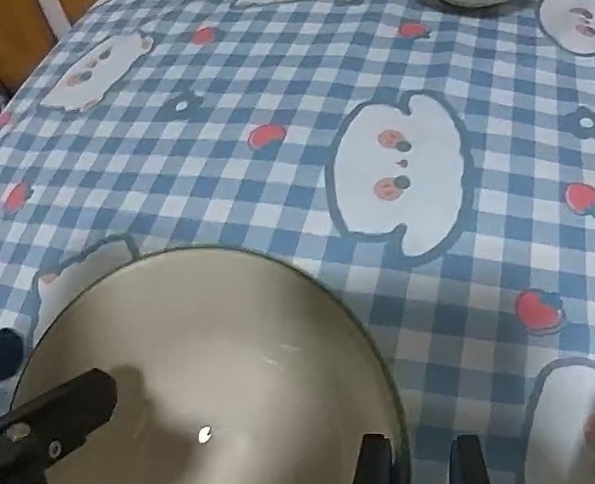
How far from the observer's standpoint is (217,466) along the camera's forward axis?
0.16 meters

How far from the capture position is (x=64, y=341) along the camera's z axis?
0.502ft

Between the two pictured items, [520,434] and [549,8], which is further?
[549,8]

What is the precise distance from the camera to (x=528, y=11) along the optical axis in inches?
14.11

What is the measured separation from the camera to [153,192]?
0.989 feet

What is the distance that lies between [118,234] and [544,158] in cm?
24.5

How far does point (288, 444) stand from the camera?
0.16 meters

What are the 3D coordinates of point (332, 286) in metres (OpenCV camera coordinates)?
(0.016, 0.021, 0.246)

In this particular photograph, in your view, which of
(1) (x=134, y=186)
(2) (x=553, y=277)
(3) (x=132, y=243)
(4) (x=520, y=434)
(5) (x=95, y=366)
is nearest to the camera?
(5) (x=95, y=366)

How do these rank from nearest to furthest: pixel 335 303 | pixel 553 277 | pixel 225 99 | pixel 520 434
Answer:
1. pixel 335 303
2. pixel 520 434
3. pixel 553 277
4. pixel 225 99

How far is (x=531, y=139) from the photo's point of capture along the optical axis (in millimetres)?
279

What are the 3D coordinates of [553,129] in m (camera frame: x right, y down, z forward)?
(0.150, -0.072, 0.283)

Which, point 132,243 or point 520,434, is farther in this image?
point 132,243

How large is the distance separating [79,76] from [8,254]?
166 mm

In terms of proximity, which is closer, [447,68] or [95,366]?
[95,366]

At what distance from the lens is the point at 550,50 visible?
0.32 m

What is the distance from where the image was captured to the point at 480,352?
0.21 meters

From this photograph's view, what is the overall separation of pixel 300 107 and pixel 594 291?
202 millimetres

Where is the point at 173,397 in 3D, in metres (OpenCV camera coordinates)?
(-0.043, 0.050, 0.167)

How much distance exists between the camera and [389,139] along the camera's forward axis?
0.29 metres

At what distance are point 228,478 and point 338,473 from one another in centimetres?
4.2

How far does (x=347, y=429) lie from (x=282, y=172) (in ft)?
0.58

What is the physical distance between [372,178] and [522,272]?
0.09 metres
